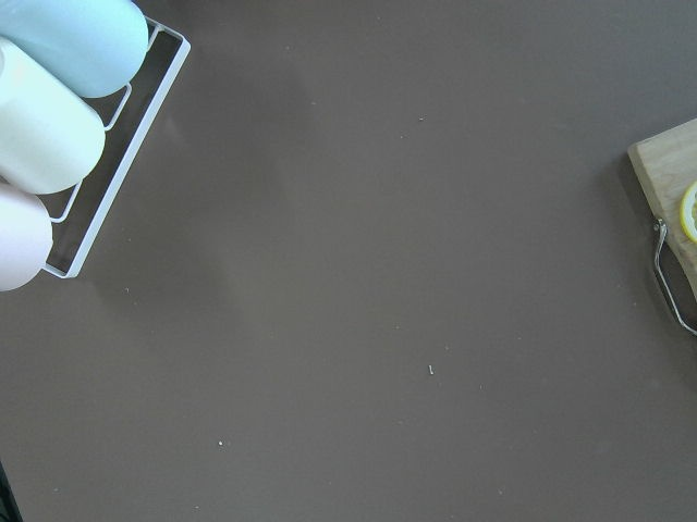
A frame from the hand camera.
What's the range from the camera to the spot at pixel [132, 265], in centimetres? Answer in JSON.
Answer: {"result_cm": 43.2}
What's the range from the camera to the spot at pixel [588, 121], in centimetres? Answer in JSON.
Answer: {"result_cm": 41.0}
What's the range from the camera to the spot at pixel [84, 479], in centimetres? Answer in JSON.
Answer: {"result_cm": 43.4}
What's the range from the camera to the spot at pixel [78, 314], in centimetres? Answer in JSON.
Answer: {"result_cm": 43.4}
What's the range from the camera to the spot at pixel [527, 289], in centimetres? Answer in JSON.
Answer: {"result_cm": 41.3}
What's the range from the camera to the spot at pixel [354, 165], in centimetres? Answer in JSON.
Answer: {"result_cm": 42.1}
